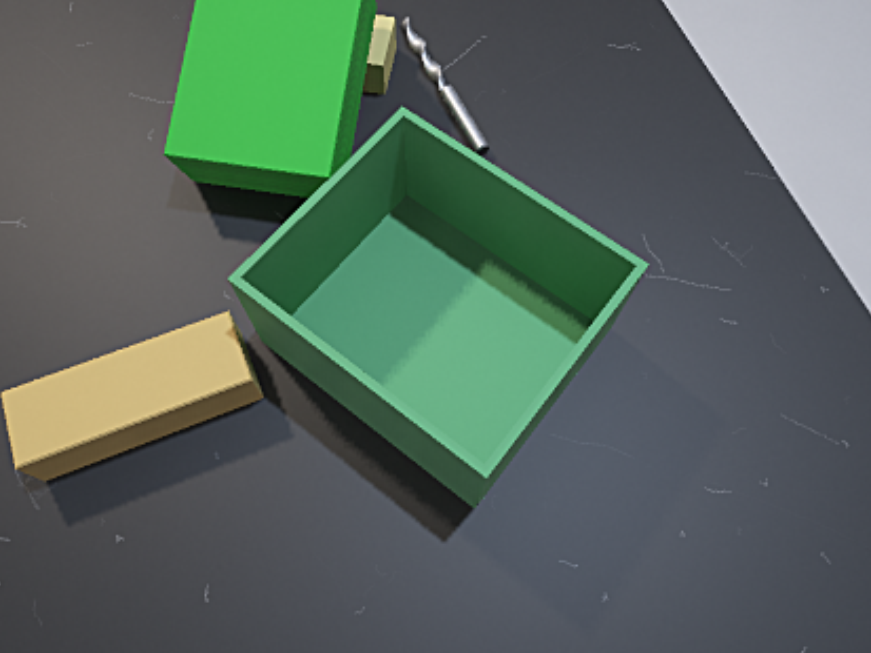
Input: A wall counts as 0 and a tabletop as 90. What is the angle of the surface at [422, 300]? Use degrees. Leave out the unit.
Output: 90
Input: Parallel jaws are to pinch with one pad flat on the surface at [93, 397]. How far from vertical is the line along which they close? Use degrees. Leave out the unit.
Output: 0
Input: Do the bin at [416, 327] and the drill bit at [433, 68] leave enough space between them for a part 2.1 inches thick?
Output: no
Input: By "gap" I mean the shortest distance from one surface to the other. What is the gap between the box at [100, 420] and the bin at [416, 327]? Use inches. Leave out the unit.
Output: 0.3
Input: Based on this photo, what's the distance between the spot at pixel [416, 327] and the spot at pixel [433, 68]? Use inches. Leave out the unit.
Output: 5.7
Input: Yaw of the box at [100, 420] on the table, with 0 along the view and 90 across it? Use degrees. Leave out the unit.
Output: 65
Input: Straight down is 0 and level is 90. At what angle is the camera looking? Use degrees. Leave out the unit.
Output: 24
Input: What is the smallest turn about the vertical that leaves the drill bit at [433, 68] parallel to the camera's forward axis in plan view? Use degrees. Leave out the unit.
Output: 27
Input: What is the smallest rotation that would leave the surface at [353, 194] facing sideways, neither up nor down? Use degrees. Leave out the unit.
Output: 0
